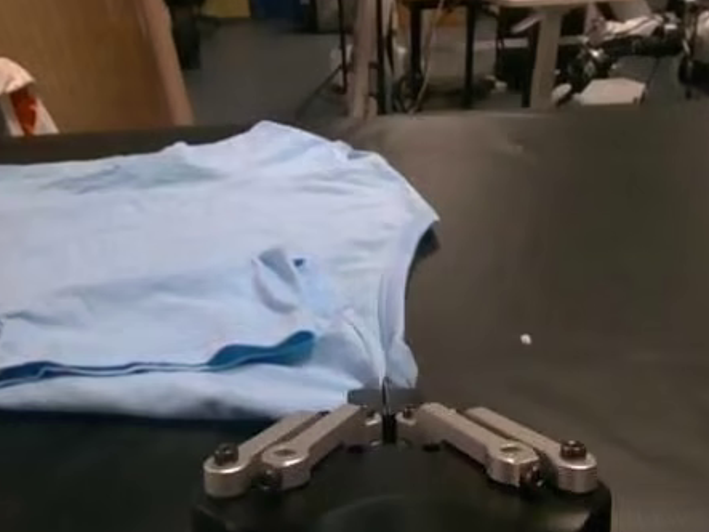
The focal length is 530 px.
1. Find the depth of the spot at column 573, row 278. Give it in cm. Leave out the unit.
31.3
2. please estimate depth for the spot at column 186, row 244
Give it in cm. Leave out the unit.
37.2
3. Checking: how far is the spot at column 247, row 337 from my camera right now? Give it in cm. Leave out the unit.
27.1
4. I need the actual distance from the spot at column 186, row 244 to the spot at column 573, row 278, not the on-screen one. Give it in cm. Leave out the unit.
25.8
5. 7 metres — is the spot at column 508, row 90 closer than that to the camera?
Yes.
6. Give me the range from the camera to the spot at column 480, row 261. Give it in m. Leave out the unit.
0.335
